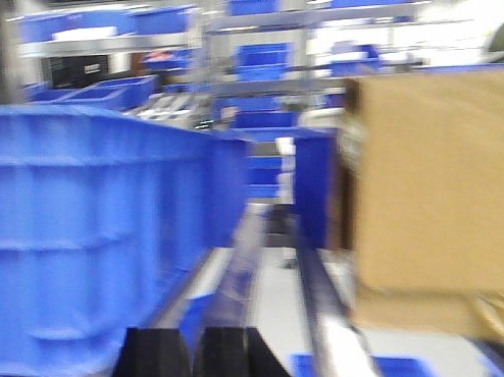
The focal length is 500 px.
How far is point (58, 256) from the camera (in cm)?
30.3
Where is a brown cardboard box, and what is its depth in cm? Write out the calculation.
Pixel: (430, 208)
Edges: (424, 73), (424, 327)
Span in pixels = 327 − 73 = 254 px
Real span ≈ 18.8 cm
Distance = focal length × real span ÷ span in pixels = 500 × 18.8 ÷ 254 = 37.0 cm
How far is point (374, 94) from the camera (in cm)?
36.7
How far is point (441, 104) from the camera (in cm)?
35.7
